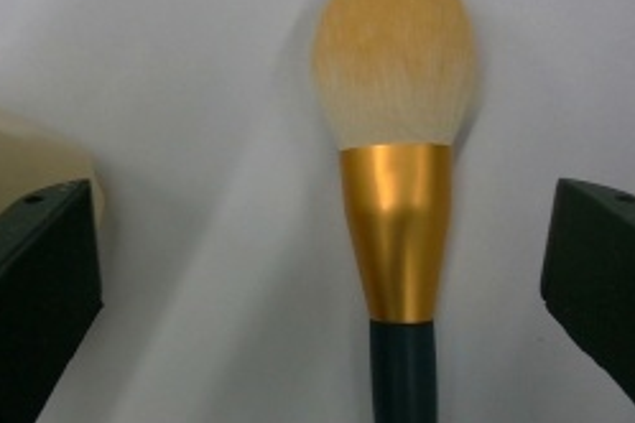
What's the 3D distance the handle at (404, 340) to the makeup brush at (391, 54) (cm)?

roughly 7.3 centimetres

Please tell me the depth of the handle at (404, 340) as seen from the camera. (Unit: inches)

About 5.5 inches from the camera.

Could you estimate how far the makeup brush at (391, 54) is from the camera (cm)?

Estimated at 13.9 centimetres.

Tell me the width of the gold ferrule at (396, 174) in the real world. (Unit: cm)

The gold ferrule at (396, 174): about 2.3 centimetres.

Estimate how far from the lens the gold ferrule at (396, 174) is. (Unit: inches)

Its depth is about 5.5 inches.

